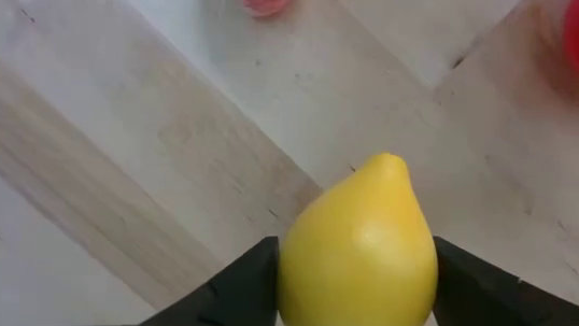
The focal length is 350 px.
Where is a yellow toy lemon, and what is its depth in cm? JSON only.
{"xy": [356, 285], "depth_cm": 8.3}
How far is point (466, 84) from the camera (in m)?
0.11
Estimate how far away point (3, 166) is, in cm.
12.5
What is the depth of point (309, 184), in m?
0.12
